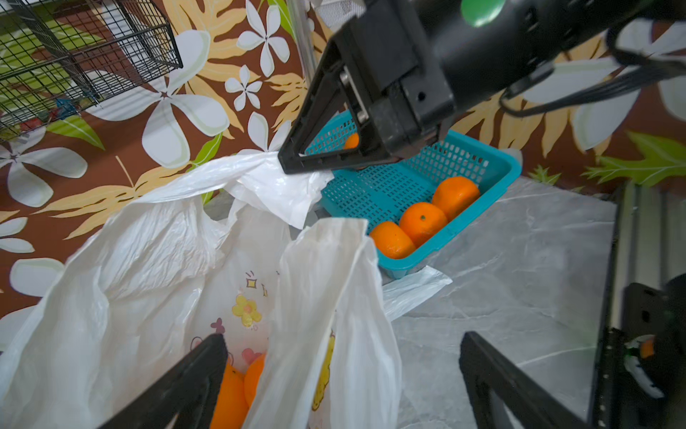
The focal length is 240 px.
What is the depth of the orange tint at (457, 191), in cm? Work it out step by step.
True size ≈ 6.3 cm
Opposite edges: (440, 208), (470, 180)
Size in pixels = sqrt((470 - 440)^2 + (208 - 180)^2) = 41 px
Depth = focal length * true size / size in pixels = 240 * 6.3 / 41 = 36.9 cm
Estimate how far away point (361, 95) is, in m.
0.12
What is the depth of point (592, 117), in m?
0.39
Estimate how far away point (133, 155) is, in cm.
47.0
